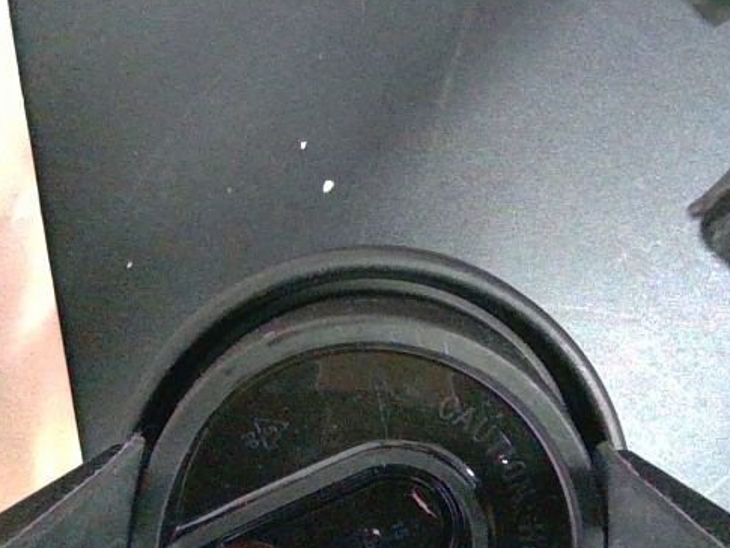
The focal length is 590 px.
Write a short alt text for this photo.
Black cup lid above dark surface
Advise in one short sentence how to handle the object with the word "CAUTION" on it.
Keep it upright and grip it gently, as it may hold a hot drink.
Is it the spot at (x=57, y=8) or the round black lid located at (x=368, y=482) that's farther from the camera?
the spot at (x=57, y=8)
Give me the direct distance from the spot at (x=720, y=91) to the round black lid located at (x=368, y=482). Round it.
19 cm
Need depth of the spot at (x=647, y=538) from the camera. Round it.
7 cm
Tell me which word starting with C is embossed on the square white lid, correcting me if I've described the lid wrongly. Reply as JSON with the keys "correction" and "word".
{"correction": "The lid is round and black, not square and white.", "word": "CAUTION"}
